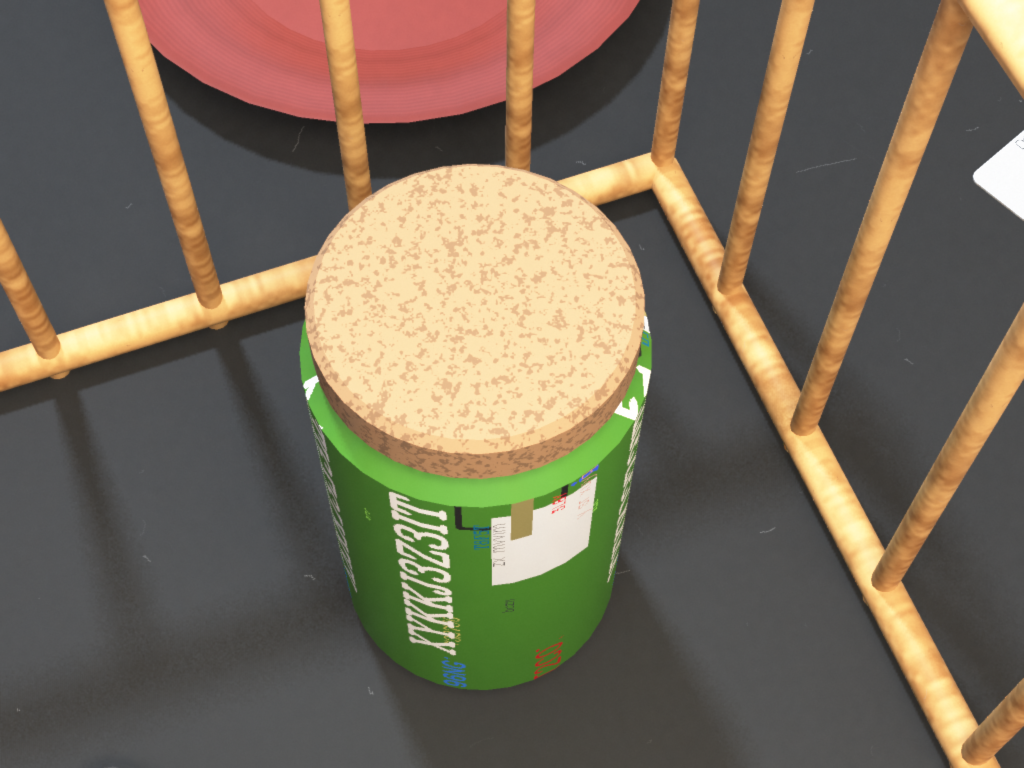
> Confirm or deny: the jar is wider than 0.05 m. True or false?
true
